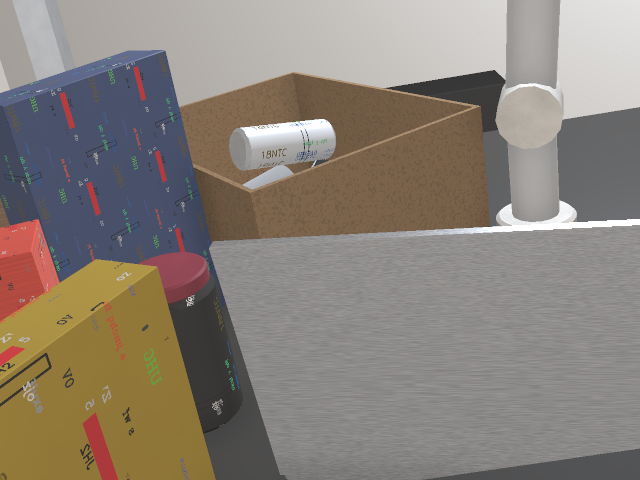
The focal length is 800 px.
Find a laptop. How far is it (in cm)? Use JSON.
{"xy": [439, 346], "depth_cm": 52.4}
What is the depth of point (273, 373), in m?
0.568
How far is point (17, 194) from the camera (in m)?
0.723
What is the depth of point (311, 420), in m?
0.588
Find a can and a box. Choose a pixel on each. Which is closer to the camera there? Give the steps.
Can: pixel (282, 144), depth ~ 99.6 cm
Box: pixel (103, 164), depth ~ 76.2 cm
Comparison: 76.2 < 99.6
Closer: box
